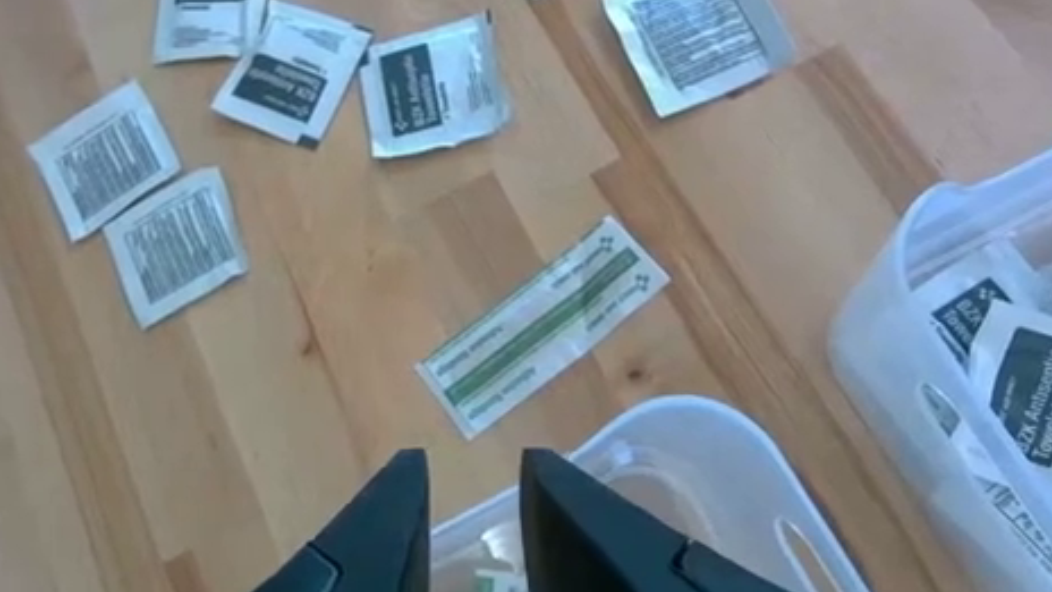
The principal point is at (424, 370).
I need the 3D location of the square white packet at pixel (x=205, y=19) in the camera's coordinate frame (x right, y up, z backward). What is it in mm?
(-93, 149, -319)
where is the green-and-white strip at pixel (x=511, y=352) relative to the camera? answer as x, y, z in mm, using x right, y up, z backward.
(32, 3, -265)
